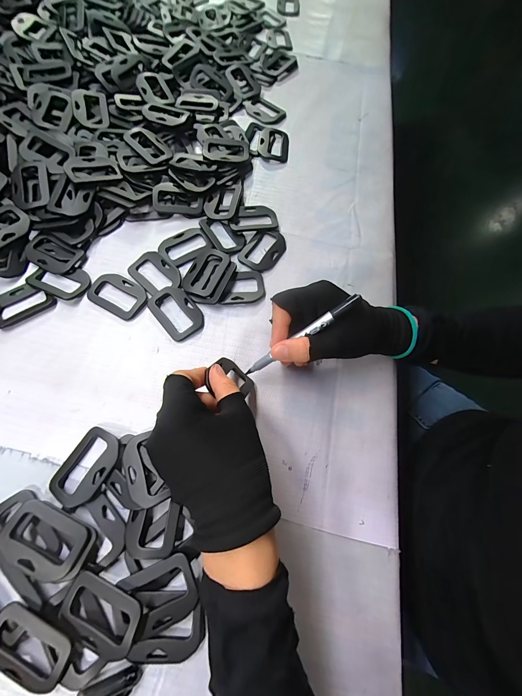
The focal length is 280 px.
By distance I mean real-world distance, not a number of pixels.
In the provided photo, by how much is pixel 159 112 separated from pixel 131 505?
18.59 inches

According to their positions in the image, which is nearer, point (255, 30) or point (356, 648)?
point (356, 648)

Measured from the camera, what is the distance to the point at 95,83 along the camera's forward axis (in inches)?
15.42

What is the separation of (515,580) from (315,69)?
704 millimetres

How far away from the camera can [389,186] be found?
15.06 inches

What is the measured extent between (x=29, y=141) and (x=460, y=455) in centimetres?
62.3

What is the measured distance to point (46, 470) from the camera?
0.245 m

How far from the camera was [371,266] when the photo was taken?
33.9cm

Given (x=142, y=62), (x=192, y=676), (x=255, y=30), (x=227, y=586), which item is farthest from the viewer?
(x=255, y=30)

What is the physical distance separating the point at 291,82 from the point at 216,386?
524 mm

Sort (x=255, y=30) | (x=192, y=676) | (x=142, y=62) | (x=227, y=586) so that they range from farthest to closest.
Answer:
(x=255, y=30)
(x=142, y=62)
(x=192, y=676)
(x=227, y=586)

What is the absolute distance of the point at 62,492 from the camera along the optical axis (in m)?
0.233

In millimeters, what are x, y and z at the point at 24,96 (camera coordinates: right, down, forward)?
(-302, -322, 359)

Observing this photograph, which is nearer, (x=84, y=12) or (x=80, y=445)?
(x=80, y=445)

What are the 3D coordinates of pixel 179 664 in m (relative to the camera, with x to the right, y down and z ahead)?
(-0.059, 0.229, 0.203)

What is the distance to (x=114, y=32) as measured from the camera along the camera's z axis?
16.35 inches

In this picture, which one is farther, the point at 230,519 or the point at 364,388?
the point at 364,388

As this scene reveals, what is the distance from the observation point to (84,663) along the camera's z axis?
19.9 centimetres

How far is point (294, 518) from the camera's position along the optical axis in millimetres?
240

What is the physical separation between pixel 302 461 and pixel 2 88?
0.589 metres

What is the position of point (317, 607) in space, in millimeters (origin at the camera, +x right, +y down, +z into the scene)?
(44, 202, 219)

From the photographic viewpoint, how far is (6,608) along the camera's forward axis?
20.4 cm

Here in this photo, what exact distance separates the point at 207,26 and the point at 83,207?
0.424 meters
